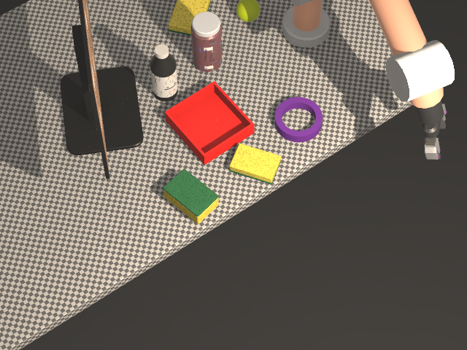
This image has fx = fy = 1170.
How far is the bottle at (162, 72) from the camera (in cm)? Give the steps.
True size ≈ 5.4 cm
Endpoints: (151, 74), (176, 71)
Size in the image = √((176 − 151)² + (74 − 71)²) = 25 px
Depth = focal length × true size / size in the image = 1170 × 5.4 / 25 = 252.7 cm
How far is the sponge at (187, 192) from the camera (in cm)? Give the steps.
True size ≈ 10.8 cm
Endpoints: (171, 180), (210, 211)
Size in the image = √((210 − 171)² + (211 − 180)²) = 50 px
Depth = focal length × true size / size in the image = 1170 × 10.8 / 50 = 252.7 cm
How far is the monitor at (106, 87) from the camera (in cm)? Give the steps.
True size ≈ 16.8 cm
Endpoints: (61, 93), (135, 84)
Size in the image = √((135 − 61)² + (93 − 84)²) = 75 px
Depth = focal length × true size / size in the image = 1170 × 16.8 / 75 = 262.1 cm
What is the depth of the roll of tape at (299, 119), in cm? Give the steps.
True size ≈ 10.3 cm
Endpoints: (275, 119), (322, 119)
Size in the image = 322 − 275 = 47 px
Depth = focal length × true size / size in the image = 1170 × 10.3 / 47 = 256.4 cm
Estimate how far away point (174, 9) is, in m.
2.752
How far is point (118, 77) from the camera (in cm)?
267.0
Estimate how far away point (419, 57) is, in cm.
205.2
